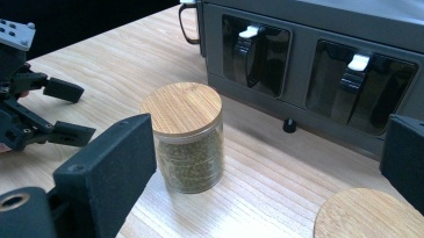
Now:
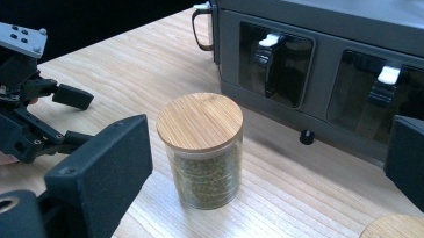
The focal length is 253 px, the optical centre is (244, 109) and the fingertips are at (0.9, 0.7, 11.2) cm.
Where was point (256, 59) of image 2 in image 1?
[235, 50]
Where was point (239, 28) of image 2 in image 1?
[221, 21]
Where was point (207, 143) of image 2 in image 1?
[186, 128]
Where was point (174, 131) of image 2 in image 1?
[156, 118]
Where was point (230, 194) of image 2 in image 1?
[213, 179]
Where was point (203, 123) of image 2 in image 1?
[183, 110]
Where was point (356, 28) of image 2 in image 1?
[330, 19]
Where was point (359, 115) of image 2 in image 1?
[333, 102]
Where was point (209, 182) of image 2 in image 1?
[191, 166]
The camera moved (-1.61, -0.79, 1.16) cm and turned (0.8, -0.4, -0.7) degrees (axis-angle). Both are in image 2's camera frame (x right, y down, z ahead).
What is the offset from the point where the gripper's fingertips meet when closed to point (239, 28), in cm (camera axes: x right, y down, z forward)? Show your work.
Same point in image 1: (221, 21)
Lens distortion: small
Without the rotation = (221, 21) rotated by (-0.8, 0.4, 0.7) degrees = (224, 25)
Parallax in x = 224 - 239 = -15 px
Pixels from centre = 224 - 244 = -20 px
Depth = (focal length * move right - pixels from centre * move ahead) / parallax = (253 * (-1.61) - (-20) * 1.16) / (-15) = (-407.33 - (-23.2)) / (-15) = -384.13 / (-15) = 25.6 cm
Right of the camera = (x - centre x) * depth / focal length = (239 - 244) * 25.6 / 253 = -0.5 cm
Down from the camera = (y - centre y) * depth / focal length = (28 - 109) * 25.6 / 253 = -8.2 cm
From the fingertips = (right, down, depth) - fingertips = (-0.5, -8.2, 25.6) - (0.9, 0.7, 11.2) = (-1.4, -8.9, 14.4) cm
If I closed now, would that point be between the fingertips? no
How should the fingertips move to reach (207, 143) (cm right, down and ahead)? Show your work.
Same point in image 1: (186, 128)
Lens distortion: small
Without the rotation = (186, 128) rotated by (-0.8, 0.4, 0.7) degrees = (188, 131)
Parallax in x = 188 - 207 = -19 px
Pixels from centre = 188 - 244 = -56 px
Depth = (focal length * move right - pixels from centre * move ahead) / parallax = (253 * (-1.61) - (-56) * 1.16) / (-19) = (-407.33 - (-64.96)) / (-19) = -342.37 / (-19) = 18.0 cm
Right of the camera = (x - centre x) * depth / focal length = (207 - 244) * 18.0 / 253 = -2.6 cm
Down from the camera = (y - centre y) * depth / focal length = (143 - 109) * 18.0 / 253 = 2.4 cm
From the fingertips = (right, down, depth) - fingertips = (-2.6, 2.4, 18.0) - (0.9, 0.7, 11.2) = (-3.5, 1.7, 6.8) cm
If I closed now, would that point be between the fingertips? no
